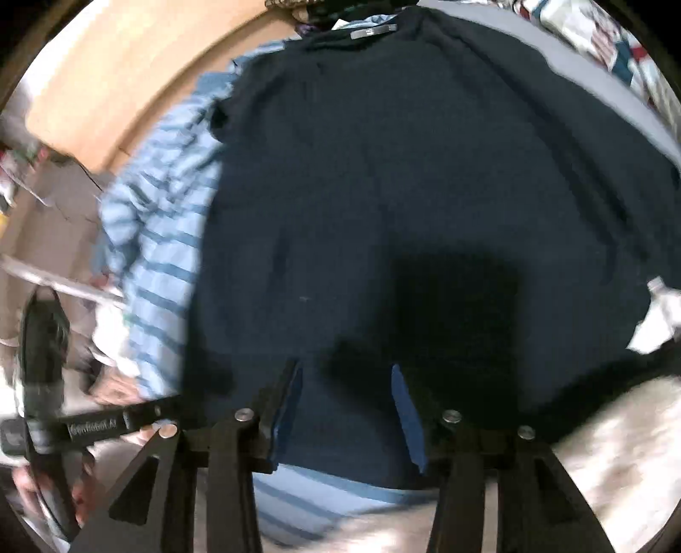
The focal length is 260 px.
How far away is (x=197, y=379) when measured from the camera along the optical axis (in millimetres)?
233

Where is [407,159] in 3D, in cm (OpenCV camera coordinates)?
(5.7, -11.8, 20.2)

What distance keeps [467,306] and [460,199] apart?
83 mm

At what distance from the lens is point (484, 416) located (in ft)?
0.446

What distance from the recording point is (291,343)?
0.662 feet

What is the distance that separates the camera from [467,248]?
16.7cm

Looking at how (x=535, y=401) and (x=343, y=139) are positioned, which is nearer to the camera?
(x=535, y=401)

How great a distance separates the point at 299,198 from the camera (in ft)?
0.765

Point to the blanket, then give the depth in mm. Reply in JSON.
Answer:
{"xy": [166, 255], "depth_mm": 304}

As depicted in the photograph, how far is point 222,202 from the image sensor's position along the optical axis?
27.4cm

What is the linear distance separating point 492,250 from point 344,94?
0.253m

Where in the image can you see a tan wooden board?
(127, 72)

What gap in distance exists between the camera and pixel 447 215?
0.585 feet

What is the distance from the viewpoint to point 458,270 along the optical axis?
167 millimetres

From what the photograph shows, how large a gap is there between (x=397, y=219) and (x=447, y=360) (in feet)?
0.362

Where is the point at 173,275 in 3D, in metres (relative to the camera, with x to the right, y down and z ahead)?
(-0.214, -0.025, 0.284)

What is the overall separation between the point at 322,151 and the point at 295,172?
3.5 centimetres

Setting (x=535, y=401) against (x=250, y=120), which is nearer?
(x=535, y=401)

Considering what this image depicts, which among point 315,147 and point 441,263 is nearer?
point 441,263
